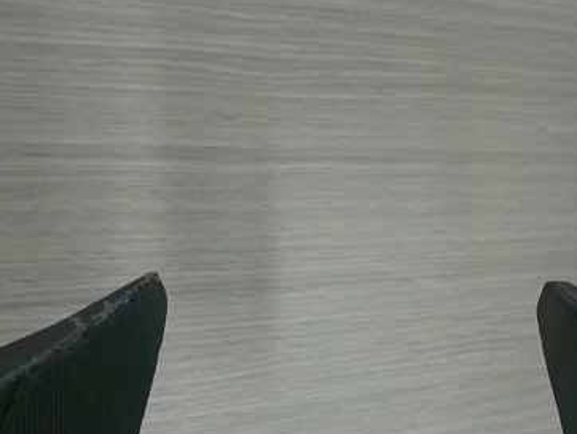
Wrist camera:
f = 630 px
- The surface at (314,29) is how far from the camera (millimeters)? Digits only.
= 326
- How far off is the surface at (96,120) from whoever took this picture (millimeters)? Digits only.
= 296
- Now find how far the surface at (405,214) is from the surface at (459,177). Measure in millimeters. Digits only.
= 41
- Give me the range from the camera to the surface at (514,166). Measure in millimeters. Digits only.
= 358
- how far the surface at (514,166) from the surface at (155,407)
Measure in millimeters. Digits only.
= 235
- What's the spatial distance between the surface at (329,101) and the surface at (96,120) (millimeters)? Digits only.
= 113
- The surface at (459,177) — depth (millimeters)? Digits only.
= 348
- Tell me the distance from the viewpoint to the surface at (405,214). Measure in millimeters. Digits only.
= 338
